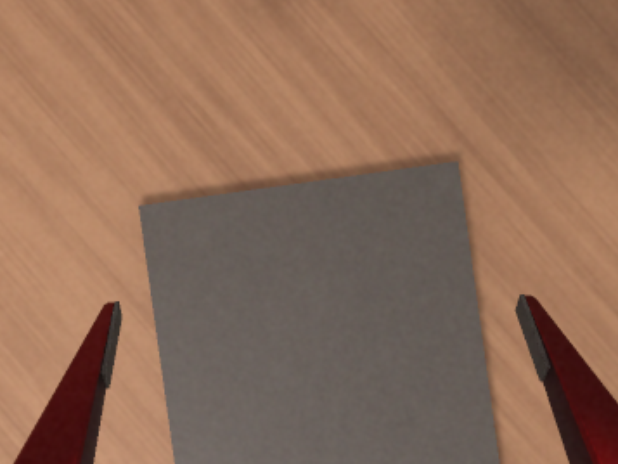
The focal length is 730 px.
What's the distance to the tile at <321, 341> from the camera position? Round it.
0.20 m.

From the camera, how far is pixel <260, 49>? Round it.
0.20 m.

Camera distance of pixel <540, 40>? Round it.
0.20 m.

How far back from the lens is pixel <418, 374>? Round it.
0.20 m.

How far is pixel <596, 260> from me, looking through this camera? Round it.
0.20 m.

